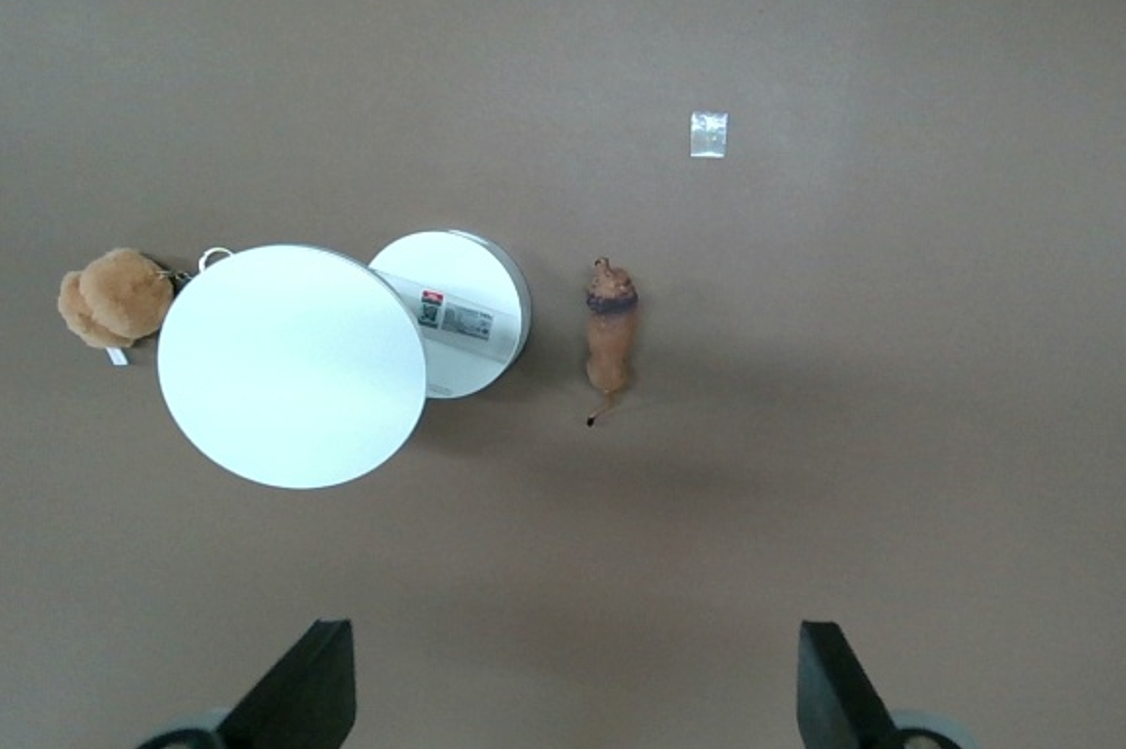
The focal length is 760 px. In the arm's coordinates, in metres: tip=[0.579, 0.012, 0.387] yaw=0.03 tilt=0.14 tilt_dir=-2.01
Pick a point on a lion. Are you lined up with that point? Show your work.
Lion: pixel (613, 334)
Going straight down, the gripper lands at: (647, 322)
Error right in the picture ≈ -0.020 m
Error up in the picture ≈ 0.001 m
Picture right, in the arm's axes = (cos(yaw), sin(yaw)) = (cos(0.03), sin(0.03)) = (1.000, 0.030)
Picture up, in the arm's axes = (-sin(yaw), cos(yaw)) = (-0.030, 1.000)
Move = error right × picture right + error up × picture up = -0.020 × (1.000, 0.030) + 0.001 × (-0.030, 1.000) = (-0.020, 0.000) m
Target = tip + move = (0.579, 0.012) + (-0.020, 0.000) = (0.559, 0.012) m
Distance to move = √((-0.020)² + 0.000²) = 0.02000 m
Lined up (within 0.02 m)? 0.02000 ≥ 0.02, so no
